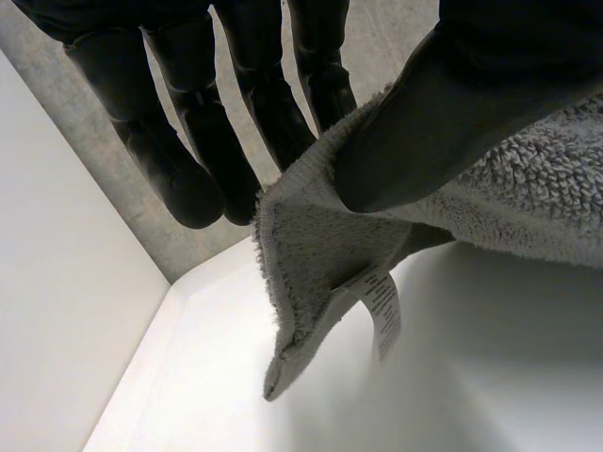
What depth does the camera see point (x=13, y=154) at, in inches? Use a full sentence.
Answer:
From where the picture was taken, point (x=13, y=154) is about 19.0 in away.
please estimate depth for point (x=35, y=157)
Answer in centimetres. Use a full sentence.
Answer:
Seen from the camera, point (x=35, y=157) lies at a depth of 52.0 cm.
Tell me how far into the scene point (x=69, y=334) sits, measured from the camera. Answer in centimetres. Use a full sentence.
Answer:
Seen from the camera, point (x=69, y=334) lies at a depth of 40.2 cm.
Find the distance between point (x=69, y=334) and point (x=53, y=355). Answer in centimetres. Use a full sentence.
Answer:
The 3D distance between point (x=69, y=334) and point (x=53, y=355) comes to 3.4 cm.
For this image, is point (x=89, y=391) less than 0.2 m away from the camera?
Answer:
No
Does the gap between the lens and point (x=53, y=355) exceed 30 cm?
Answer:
Yes
